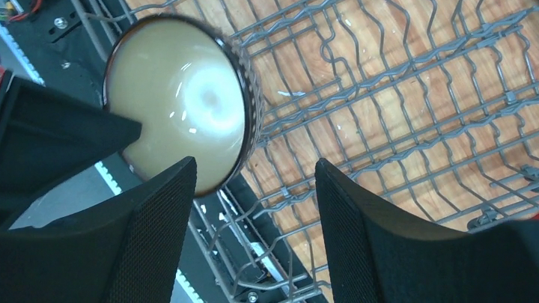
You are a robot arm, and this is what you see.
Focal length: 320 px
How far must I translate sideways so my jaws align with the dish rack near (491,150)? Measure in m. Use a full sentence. Laterally, the dish rack near (491,150) lies away from the gripper tips by 0.277 metres to the right.
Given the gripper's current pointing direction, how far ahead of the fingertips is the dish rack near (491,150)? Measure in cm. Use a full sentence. The dish rack near (491,150) lies ahead of the gripper tips, along the gripper axis, by 14.3 centimetres.
